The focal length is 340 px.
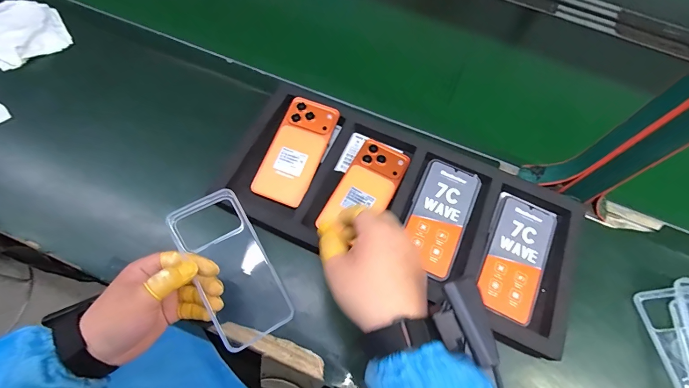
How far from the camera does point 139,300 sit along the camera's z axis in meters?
0.338

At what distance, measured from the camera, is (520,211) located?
0.488m

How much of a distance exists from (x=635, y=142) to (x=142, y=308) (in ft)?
1.791

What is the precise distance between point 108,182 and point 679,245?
86.3cm

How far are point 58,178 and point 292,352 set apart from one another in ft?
1.417

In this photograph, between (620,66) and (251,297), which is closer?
(251,297)

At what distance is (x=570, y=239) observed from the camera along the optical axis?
464 mm

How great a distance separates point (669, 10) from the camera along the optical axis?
104.5cm

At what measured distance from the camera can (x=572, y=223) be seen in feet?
1.568

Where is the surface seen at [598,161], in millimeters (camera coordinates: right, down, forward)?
(314, -41, 426)

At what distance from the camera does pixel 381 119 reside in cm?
53.3

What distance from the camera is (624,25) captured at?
2.380ft

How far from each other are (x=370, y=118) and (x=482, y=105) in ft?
1.323

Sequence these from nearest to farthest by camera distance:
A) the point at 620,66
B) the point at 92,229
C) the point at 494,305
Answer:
1. the point at 494,305
2. the point at 92,229
3. the point at 620,66

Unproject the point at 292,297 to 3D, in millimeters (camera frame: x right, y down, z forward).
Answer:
(-67, 133, 445)

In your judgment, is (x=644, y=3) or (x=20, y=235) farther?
(x=644, y=3)

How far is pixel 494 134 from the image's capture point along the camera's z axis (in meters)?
0.796

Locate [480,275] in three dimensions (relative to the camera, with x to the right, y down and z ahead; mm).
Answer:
(177, 106, 447)

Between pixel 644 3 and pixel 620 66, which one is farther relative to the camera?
pixel 644 3

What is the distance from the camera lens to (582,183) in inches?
18.27

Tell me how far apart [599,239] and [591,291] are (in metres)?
0.076

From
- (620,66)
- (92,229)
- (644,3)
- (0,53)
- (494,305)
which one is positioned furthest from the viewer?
(644,3)

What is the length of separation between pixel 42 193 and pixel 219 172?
26.3 centimetres
